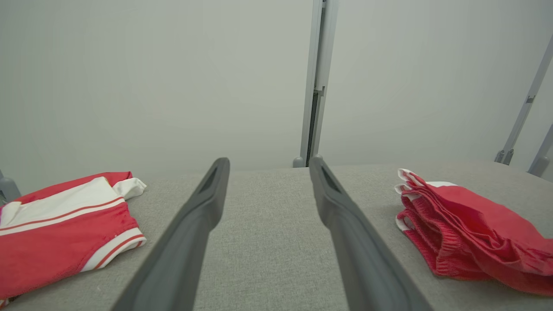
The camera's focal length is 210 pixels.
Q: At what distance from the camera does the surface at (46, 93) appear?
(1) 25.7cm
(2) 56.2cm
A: 2
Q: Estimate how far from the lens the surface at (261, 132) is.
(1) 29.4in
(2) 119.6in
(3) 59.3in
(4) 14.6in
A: 1
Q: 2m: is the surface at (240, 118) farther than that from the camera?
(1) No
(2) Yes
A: 1
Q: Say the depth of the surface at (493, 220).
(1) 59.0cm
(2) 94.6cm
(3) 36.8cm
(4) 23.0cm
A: 4
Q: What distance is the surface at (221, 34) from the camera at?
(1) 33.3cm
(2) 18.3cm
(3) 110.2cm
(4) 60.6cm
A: 4
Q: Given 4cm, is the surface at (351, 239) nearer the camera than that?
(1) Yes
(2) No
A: 2
